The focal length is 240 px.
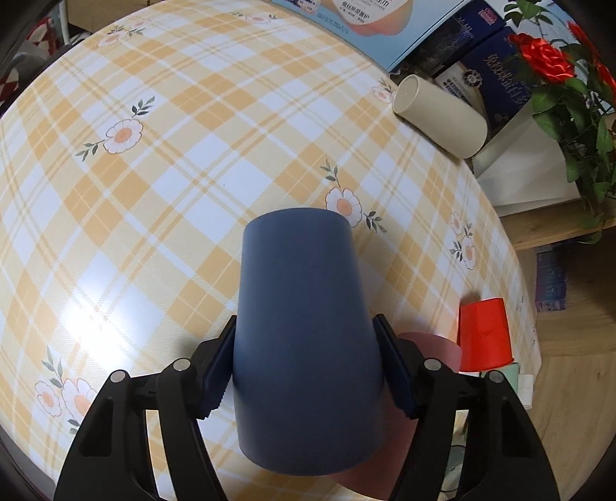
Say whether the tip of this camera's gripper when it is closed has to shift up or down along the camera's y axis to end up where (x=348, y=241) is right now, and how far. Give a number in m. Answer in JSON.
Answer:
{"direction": "up", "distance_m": 0.042}

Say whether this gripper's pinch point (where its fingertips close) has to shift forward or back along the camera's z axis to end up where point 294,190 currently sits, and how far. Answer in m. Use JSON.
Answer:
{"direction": "forward", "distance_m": 0.022}

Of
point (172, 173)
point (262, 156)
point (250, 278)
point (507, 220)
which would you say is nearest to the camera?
point (250, 278)

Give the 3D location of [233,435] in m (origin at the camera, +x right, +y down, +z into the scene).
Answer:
(-0.045, 0.110, 0.110)

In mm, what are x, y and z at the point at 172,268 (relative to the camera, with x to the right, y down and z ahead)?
(-74, 7, 116)

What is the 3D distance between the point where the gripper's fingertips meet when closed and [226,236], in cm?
6.5

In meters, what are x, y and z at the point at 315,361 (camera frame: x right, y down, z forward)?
(0.003, 0.036, 0.076)

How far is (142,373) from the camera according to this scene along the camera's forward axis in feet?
0.319

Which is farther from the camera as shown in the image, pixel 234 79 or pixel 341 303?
pixel 234 79

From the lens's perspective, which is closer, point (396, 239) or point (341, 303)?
point (341, 303)

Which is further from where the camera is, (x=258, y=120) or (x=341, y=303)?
(x=258, y=120)

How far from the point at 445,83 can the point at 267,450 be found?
2.096 ft

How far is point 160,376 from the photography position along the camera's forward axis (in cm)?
6.4

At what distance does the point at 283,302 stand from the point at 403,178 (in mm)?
176

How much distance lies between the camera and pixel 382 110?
8.34 inches

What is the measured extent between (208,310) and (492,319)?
0.768 ft

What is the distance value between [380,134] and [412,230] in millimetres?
97

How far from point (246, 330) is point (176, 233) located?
72mm

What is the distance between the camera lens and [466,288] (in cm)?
22.0

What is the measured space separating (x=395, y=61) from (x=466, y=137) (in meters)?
0.197

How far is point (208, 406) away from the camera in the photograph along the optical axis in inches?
2.58

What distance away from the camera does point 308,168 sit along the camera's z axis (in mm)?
160

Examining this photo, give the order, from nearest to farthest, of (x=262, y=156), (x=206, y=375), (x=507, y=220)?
(x=206, y=375)
(x=262, y=156)
(x=507, y=220)

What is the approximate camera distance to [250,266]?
0.101 m

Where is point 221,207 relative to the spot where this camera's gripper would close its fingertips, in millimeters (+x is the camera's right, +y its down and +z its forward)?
(-50, -64, 2)

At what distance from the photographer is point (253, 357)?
0.270 feet

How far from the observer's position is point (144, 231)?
0.111 m
